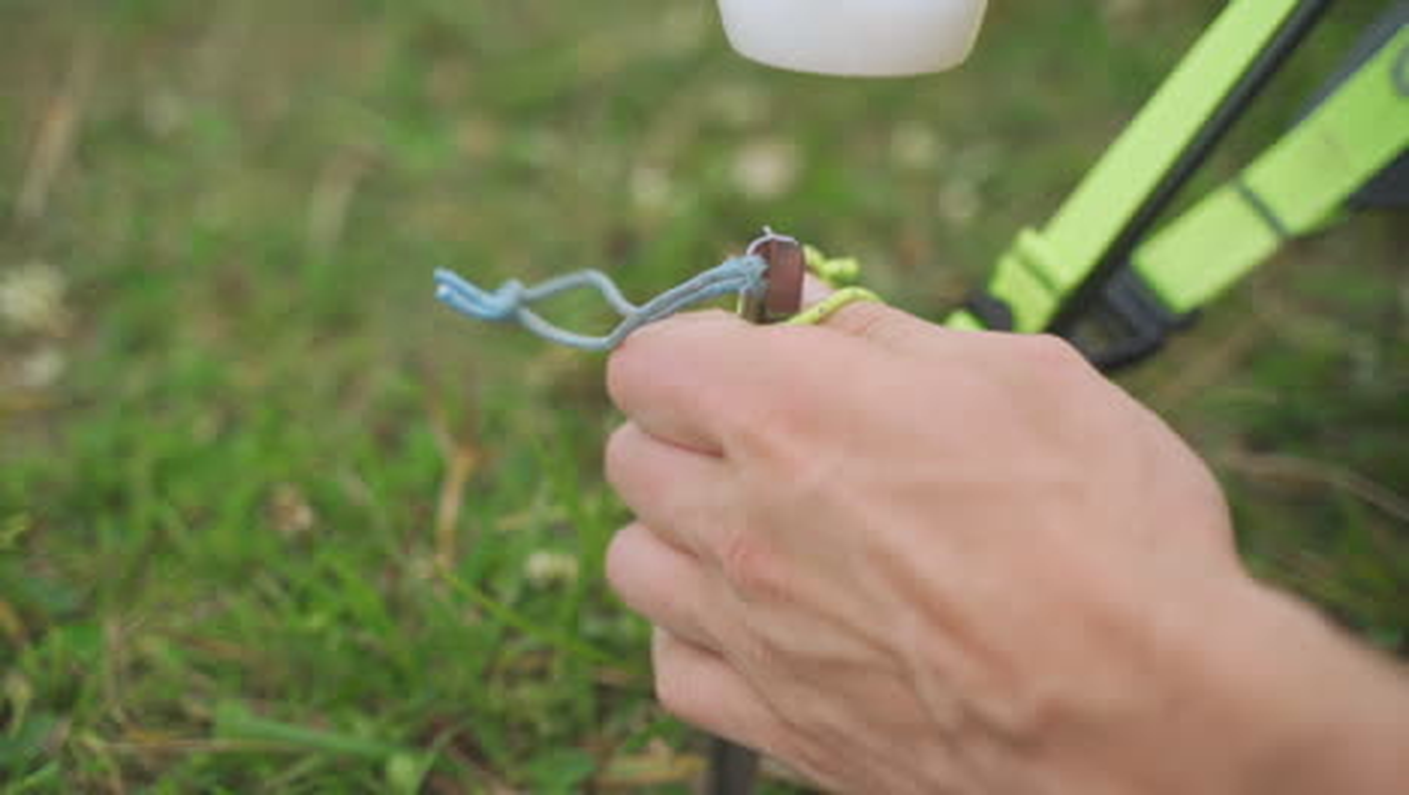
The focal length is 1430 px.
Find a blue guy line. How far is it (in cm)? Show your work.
Pixel: (630, 314)
Opposite edges: (444, 302), (766, 287)
Size in pixels = √((766 − 444)² + (302 − 287)²) = 322 px
Physical size ≈ 8.1 cm
Depth = focal length × physical size / size in pixels = 1430 × 8.1 / 322 = 36.0 cm
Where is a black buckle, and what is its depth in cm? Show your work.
Pixel: (1124, 323)
Opposite edges: (1076, 344), (1196, 314)
Size in pixels = √((1196 − 1076)² + (344 − 314)²) = 124 px
Physical size ≈ 3.6 cm
Depth = focal length × physical size / size in pixels = 1430 × 3.6 / 124 = 41.5 cm
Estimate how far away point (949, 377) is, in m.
0.289
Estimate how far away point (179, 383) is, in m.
0.547
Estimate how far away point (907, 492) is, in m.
0.282
